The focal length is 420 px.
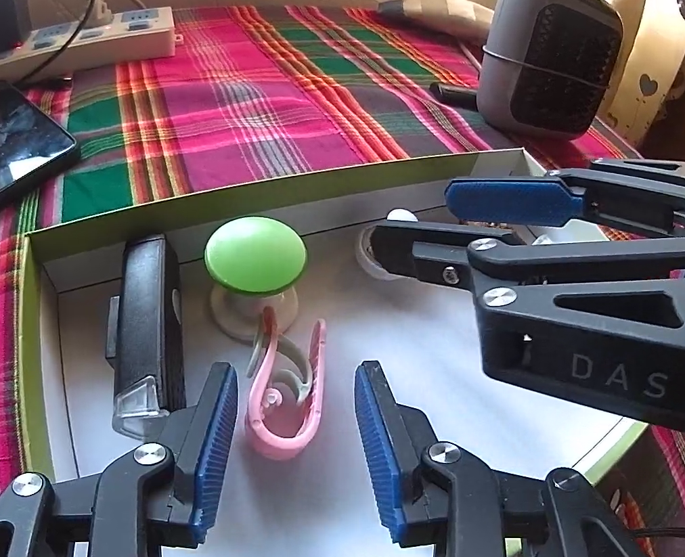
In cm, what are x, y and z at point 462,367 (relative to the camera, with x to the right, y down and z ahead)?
(4.8, 3.5, 15.8)

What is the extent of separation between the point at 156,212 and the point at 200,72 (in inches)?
7.46

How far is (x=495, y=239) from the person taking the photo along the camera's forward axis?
0.106 meters

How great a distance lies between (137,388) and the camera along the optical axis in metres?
0.101

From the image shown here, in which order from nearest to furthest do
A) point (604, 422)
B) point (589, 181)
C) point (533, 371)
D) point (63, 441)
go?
1. point (533, 371)
2. point (63, 441)
3. point (589, 181)
4. point (604, 422)

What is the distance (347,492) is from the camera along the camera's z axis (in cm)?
12.1

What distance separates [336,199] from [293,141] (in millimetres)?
76

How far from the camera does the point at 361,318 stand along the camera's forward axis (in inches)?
6.42

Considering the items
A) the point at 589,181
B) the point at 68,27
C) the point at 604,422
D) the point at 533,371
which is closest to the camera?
the point at 533,371

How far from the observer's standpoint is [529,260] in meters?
0.091

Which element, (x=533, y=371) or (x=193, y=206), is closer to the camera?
(x=533, y=371)

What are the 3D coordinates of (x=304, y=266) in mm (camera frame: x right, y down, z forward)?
(-12, -4, 135)

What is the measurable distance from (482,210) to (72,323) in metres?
0.166

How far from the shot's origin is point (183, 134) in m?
0.216

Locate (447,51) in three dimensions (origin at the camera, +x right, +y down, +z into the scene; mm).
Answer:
(123, -249, 405)

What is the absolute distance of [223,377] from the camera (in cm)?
10.5

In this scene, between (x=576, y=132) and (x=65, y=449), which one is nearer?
(x=65, y=449)

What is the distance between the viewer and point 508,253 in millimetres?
97

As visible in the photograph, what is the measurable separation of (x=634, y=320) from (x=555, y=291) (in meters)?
0.018

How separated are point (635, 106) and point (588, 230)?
0.811 metres

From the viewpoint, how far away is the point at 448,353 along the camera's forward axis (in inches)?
6.34

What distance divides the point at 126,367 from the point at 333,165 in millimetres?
158

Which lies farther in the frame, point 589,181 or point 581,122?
point 581,122
